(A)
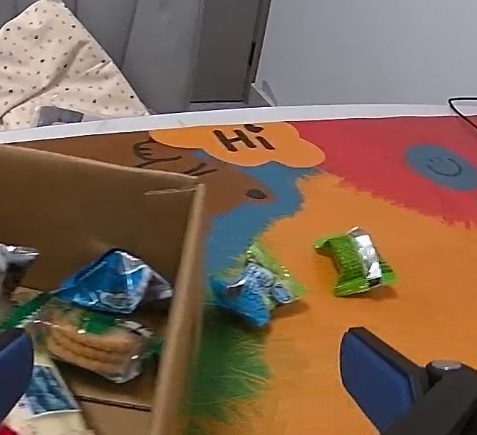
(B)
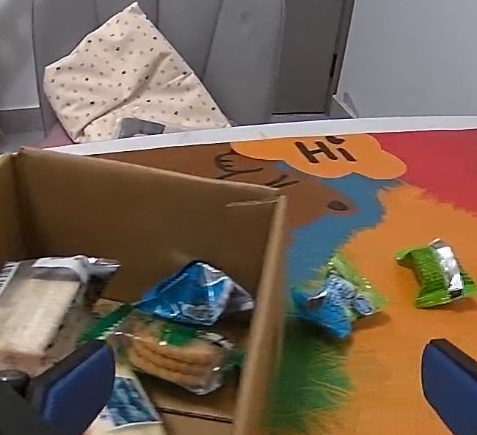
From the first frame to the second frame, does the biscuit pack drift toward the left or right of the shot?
Right
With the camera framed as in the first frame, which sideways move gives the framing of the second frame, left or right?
Left
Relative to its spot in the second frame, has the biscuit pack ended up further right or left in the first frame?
Left
